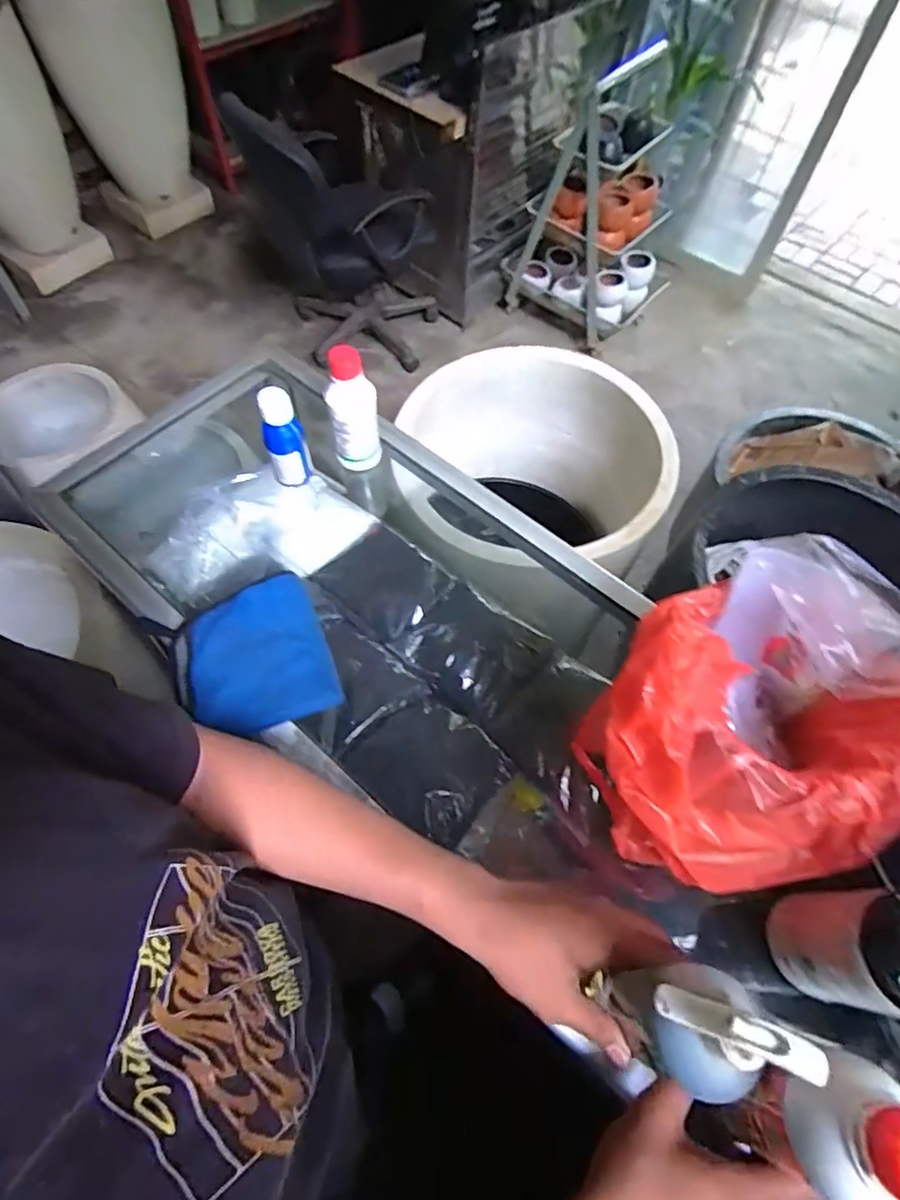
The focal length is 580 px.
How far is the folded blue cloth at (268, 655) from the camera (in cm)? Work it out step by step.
Opposite edges: (181, 687), (325, 634)
Real span ~ 15.0 cm
Apparent span = sqrt((325 - 181)**2 + (687 - 634)**2) = 153 px
Depth = focal length * real span / apparent span = 580 * 15.0 / 153 = 56.9 cm
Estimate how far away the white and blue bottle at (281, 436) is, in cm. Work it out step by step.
Opposite edges: (267, 385), (298, 487)
Real span ~ 11.7 cm
Apparent span = sqrt((298 - 267)**2 + (487 - 385)**2) = 107 px
Depth = focal length * real span / apparent span = 580 * 11.7 / 107 = 63.4 cm
